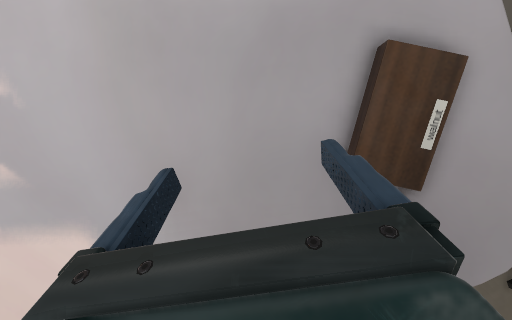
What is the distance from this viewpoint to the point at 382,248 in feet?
0.168

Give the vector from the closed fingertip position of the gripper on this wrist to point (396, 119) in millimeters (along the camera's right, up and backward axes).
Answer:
(150, 46, -52)

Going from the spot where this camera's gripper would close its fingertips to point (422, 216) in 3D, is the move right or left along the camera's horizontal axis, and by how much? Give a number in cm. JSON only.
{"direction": "right", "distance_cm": 6.5}

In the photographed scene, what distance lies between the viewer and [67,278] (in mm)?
62

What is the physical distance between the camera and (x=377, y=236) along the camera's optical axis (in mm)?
54

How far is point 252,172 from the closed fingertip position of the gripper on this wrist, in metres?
0.088

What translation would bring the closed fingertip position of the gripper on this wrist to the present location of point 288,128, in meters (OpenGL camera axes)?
(0.044, 0.041, -0.078)

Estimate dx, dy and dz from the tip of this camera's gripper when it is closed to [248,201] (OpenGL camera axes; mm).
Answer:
(-3, -47, -93)

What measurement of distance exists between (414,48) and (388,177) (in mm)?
129

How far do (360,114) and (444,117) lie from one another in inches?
3.10

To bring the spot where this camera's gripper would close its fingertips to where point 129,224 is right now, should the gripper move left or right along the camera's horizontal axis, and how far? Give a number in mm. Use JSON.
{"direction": "left", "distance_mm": 57}

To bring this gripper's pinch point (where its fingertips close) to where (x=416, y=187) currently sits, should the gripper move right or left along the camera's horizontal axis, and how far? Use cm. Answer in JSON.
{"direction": "right", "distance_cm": 17.8}

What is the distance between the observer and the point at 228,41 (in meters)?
0.220

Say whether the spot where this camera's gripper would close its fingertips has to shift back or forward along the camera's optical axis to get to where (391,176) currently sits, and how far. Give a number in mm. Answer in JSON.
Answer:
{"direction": "forward", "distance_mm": 61}

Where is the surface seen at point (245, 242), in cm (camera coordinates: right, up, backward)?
(-0.3, -2.5, -6.1)

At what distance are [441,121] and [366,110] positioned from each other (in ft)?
0.247

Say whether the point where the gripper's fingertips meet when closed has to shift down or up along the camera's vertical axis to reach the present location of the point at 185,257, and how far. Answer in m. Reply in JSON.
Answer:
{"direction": "down", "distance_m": 0.025}

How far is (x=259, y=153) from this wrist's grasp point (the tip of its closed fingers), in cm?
8.5

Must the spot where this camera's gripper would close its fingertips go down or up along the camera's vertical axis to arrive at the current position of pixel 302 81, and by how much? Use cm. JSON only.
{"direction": "up", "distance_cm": 9.2}

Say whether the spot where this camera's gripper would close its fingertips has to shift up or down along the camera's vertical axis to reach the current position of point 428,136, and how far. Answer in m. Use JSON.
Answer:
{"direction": "up", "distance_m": 0.028}
